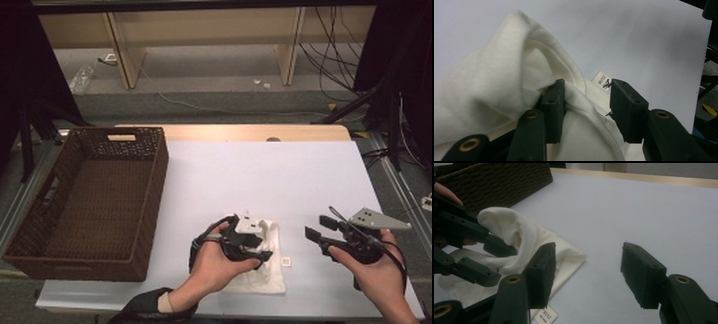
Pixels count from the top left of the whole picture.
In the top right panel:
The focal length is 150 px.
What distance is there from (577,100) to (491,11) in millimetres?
205

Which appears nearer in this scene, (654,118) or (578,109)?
(654,118)

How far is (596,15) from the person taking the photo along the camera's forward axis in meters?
0.241

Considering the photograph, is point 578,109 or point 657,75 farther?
point 657,75

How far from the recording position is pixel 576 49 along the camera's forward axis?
0.199 metres

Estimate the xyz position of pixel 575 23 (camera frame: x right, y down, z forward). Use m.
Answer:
(-0.001, -0.088, 0.224)

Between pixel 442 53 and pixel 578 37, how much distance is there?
6.61 inches

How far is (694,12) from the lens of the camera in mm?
281

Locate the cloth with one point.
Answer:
[501,74]

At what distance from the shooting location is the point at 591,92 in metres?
0.166

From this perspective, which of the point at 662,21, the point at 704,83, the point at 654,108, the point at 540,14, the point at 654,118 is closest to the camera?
the point at 654,118

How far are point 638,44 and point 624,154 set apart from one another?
158 millimetres

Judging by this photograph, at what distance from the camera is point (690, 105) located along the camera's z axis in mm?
180

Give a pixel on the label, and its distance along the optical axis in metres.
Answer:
(601, 80), 0.178 metres

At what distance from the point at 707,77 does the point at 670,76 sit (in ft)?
3.886

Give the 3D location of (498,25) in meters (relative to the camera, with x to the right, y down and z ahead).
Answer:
(-0.108, -0.077, 0.202)

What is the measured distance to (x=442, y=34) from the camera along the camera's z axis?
0.597 ft

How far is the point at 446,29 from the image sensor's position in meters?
0.186

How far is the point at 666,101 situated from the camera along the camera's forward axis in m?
0.178
